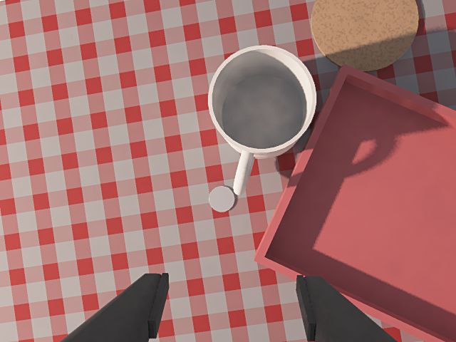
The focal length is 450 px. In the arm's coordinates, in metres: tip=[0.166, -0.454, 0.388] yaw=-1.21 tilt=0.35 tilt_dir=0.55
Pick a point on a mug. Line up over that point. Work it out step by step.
Mug: pixel (261, 105)
Going straight down, the gripper lands at: (255, 208)
Gap right in the image: about 0.004 m
Gap up in the image: about 0.100 m
Image right, in the arm's axes = (cos(yaw), sin(yaw)) = (cos(-1.21), sin(-1.21)) = (0.353, -0.936)
Image up, in the arm's axes = (-sin(yaw), cos(yaw)) = (0.936, 0.353)
Move = gap right * image right + gap up * image up = 0.004 * (0.353, -0.936) + 0.100 * (0.936, 0.353) = (0.095, 0.032) m
Target = tip + move = (0.166, -0.454) + (0.095, 0.032) = (0.261, -0.422) m
Distance to move = sqrt(0.095^2 + 0.032^2) = 0.100 m
Lined up to begin with (within 0.02 m)? 0.100 >= 0.02, so no
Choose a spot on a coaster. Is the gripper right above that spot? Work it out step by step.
Coaster: pixel (364, 31)
Going straight down, the gripper lands at: (255, 208)
Gap right in the image: about 0.101 m
Gap up in the image: about 0.171 m
Image right, in the arm's axes = (cos(yaw), sin(yaw)) = (cos(-1.21), sin(-1.21)) = (0.353, -0.936)
Image up, in the arm's axes = (-sin(yaw), cos(yaw)) = (0.936, 0.353)
Move = gap right * image right + gap up * image up = 0.101 * (0.353, -0.936) + 0.171 * (0.936, 0.353) = (0.196, -0.034) m
Target = tip + move = (0.166, -0.454) + (0.196, -0.034) = (0.362, -0.488) m
Distance to move = sqrt(0.196^2 + (-0.034)^2) = 0.199 m
Lined up (within 0.02 m)? 0.199 >= 0.02, so no
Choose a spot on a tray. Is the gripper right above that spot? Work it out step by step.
Tray: pixel (375, 206)
Going straight down, the gripper lands at: (255, 208)
Gap right in the image: about 0.113 m
Gap up in the image: about 0.004 m
Image right, in the arm's axes = (cos(yaw), sin(yaw)) = (cos(-1.21), sin(-1.21)) = (0.353, -0.936)
Image up, in the arm's axes = (-sin(yaw), cos(yaw)) = (0.936, 0.353)
Move = gap right * image right + gap up * image up = 0.113 * (0.353, -0.936) + 0.004 * (0.936, 0.353) = (0.044, -0.104) m
Target = tip + move = (0.166, -0.454) + (0.044, -0.104) = (0.210, -0.558) m
Distance to move = sqrt(0.044^2 + (-0.104)^2) = 0.113 m
Lined up (within 0.02 m)? 0.113 >= 0.02, so no
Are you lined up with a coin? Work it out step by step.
Coin: pixel (221, 199)
Going straight down, the gripper lands at: (255, 208)
Gap right in the image: about -0.032 m
Gap up in the image: about 0.008 m
Image right, in the arm's axes = (cos(yaw), sin(yaw)) = (cos(-1.21), sin(-1.21)) = (0.353, -0.936)
Image up, in the arm's axes = (-sin(yaw), cos(yaw)) = (0.936, 0.353)
Move = gap right * image right + gap up * image up = -0.032 * (0.353, -0.936) + 0.008 * (0.936, 0.353) = (-0.004, 0.033) m
Target = tip + move = (0.166, -0.454) + (-0.004, 0.033) = (0.162, -0.421) m
Distance to move = sqrt((-0.004)^2 + 0.033^2) = 0.033 m
Lined up (within 0.02 m)? 0.033 >= 0.02, so no
